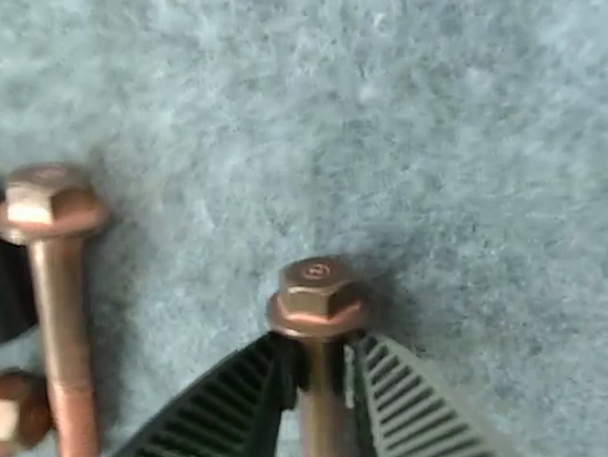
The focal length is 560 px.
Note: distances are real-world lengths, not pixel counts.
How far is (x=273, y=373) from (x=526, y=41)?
78 millimetres

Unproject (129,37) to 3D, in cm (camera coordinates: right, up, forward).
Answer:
(-3.3, 3.6, 11.1)

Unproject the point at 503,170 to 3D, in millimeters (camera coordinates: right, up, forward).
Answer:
(39, 11, 108)

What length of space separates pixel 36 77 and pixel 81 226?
1.27 inches

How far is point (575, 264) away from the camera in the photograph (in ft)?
0.366

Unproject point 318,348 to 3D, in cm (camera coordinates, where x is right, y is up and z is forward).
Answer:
(0.3, -2.4, 11.2)

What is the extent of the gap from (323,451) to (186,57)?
0.086 metres

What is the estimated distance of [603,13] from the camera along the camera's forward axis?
98 mm

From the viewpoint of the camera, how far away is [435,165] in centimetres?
10.9

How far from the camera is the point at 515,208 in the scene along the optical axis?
4.33 inches

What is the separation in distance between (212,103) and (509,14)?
2.26 inches

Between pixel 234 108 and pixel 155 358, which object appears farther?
pixel 155 358

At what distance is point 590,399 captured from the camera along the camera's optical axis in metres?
0.120

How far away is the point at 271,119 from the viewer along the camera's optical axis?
11.1 cm

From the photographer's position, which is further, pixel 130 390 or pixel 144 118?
pixel 130 390

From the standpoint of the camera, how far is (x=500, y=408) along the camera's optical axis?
0.407 feet

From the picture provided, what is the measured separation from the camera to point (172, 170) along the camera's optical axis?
0.117 metres

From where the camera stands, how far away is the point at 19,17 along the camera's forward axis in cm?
11.3

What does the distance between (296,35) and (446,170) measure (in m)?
0.038

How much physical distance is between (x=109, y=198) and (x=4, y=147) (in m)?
0.024

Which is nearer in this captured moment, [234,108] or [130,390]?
[234,108]
